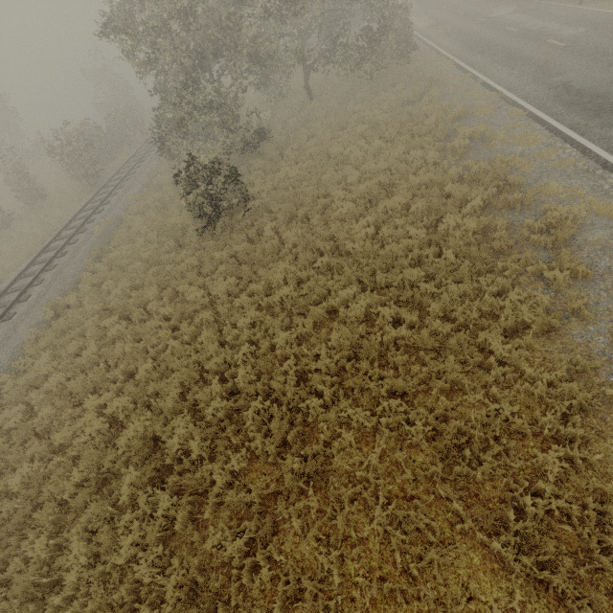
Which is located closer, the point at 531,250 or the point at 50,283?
the point at 531,250

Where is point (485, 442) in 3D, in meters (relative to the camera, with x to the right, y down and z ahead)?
(3.13, 2.39, 5.37)

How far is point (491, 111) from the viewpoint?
12727 mm

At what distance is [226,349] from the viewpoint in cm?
837

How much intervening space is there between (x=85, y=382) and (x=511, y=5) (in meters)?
34.6

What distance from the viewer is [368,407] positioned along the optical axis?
21.0 feet

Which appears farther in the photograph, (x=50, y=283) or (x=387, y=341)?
(x=50, y=283)

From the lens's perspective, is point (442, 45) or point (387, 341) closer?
point (387, 341)

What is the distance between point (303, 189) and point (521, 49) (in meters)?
14.1

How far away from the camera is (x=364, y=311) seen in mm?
7789

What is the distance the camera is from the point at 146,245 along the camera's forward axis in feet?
46.2

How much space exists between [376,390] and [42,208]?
93.7 feet

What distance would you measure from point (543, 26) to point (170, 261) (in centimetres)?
2371

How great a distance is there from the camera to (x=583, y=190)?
8.36m

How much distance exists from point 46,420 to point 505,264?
501 inches

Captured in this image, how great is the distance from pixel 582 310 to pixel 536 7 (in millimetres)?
25958

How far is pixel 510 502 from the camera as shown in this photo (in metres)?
4.75

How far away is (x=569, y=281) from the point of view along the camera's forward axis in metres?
6.46

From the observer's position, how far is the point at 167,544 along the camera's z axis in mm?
5816

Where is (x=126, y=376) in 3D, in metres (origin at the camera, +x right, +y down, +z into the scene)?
(-5.36, 2.10, 9.14)

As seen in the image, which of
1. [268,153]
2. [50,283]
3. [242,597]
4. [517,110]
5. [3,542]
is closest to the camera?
[242,597]

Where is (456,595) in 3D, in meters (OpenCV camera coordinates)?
(2.09, 4.03, 4.28)

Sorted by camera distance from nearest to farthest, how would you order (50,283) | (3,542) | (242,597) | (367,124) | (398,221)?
(242,597), (3,542), (398,221), (50,283), (367,124)
